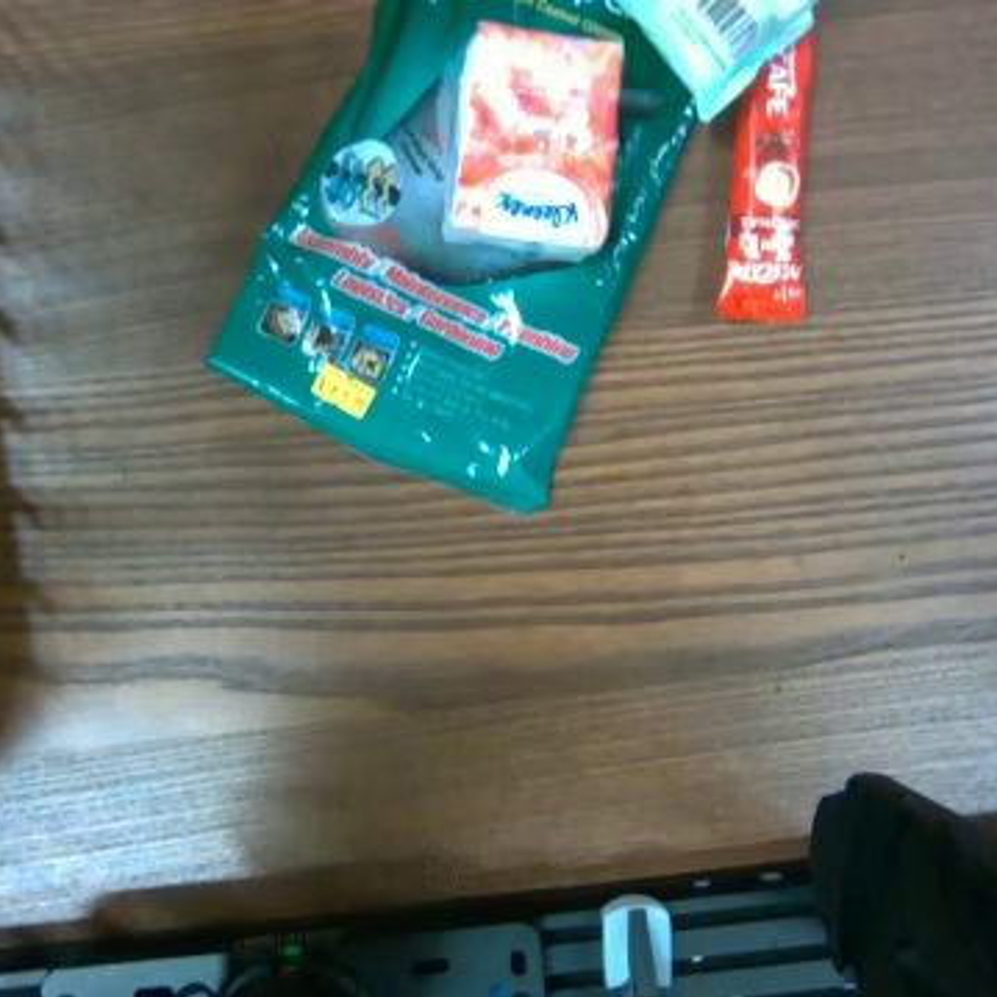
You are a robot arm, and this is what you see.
Q1. If the photo were cut along a vertical line running between the green package and the pale green packet at pixel 717,40, which piece would hold the pale green packet at pixel 717,40, the left or right one?
A1. right

Q2. If a detector's box for the green package landed squarely on the pale green packet at pixel 717,40, is the box displaced to the left or right of where it belongs?
A2. right

Q3. After turning the picture upside down, would the green package end up nearer the top edge than the pale green packet at pixel 717,40?
A3. yes

